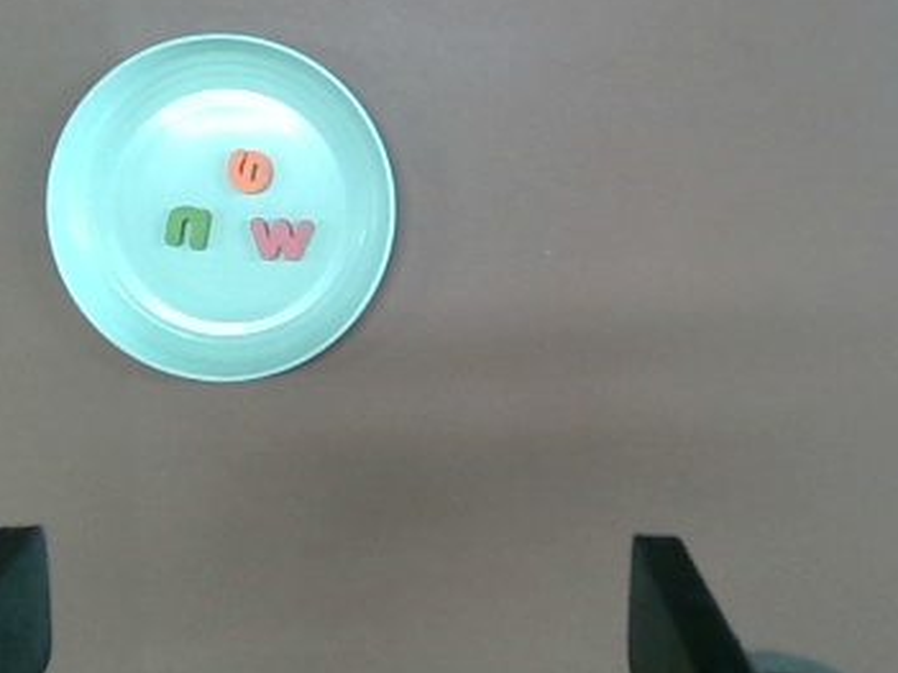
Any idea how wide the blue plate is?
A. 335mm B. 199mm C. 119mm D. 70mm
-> B
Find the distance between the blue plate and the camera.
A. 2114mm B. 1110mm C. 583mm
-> C
